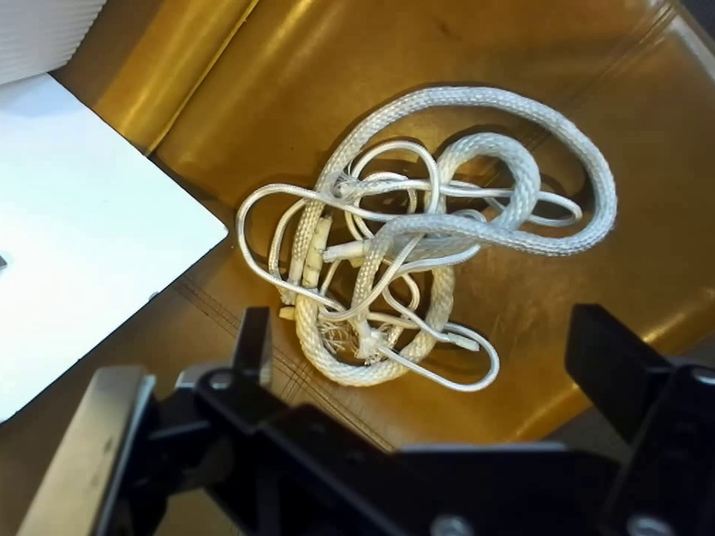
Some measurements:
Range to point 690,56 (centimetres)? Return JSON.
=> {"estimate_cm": 41}
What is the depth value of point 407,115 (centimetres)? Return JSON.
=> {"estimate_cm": 41}
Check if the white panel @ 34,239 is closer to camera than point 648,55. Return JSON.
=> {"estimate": true}
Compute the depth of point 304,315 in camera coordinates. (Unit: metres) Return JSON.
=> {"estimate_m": 0.46}
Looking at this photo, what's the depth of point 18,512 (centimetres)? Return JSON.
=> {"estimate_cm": 27}
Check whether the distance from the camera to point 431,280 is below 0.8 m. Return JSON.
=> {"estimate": true}
